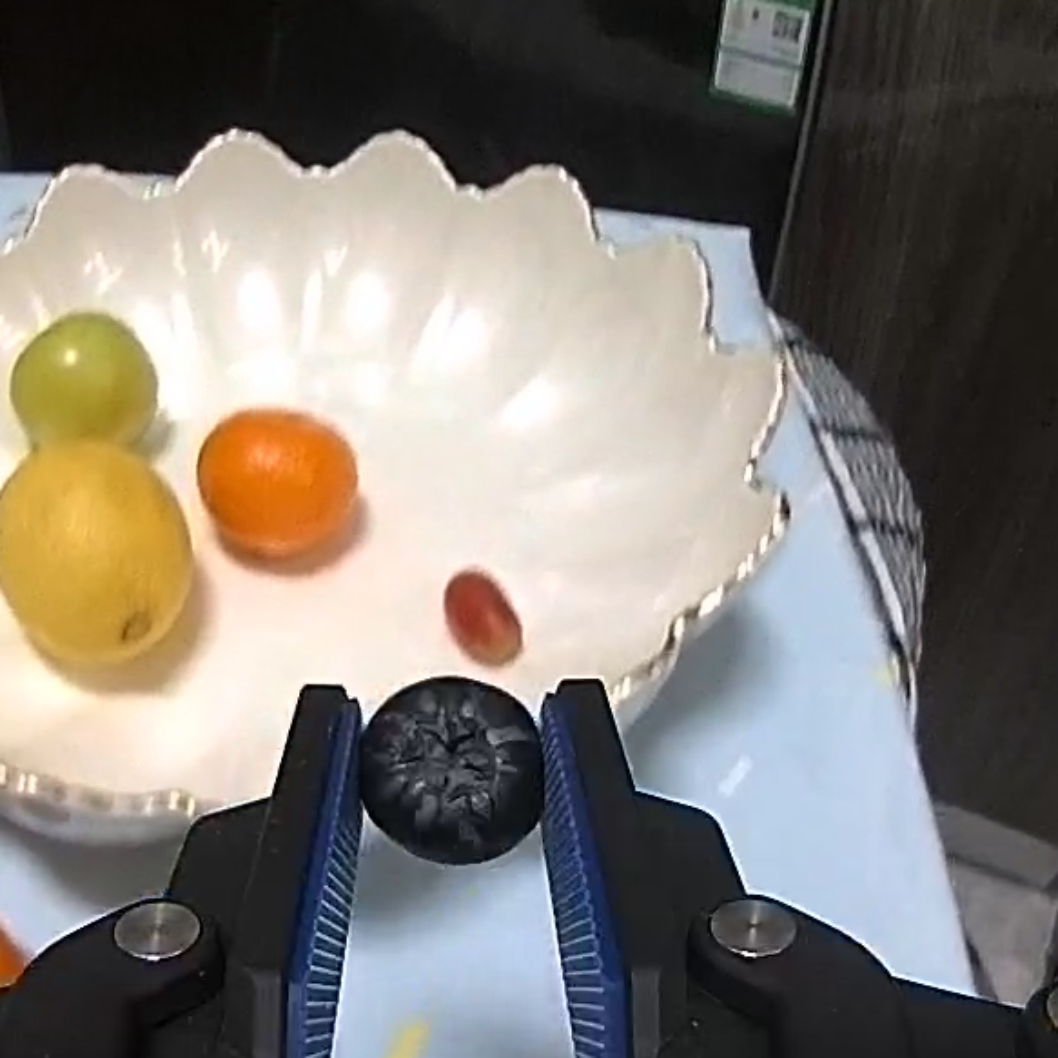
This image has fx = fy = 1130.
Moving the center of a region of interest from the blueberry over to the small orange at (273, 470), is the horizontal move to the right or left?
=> left
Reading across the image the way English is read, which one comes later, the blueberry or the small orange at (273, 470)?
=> the blueberry
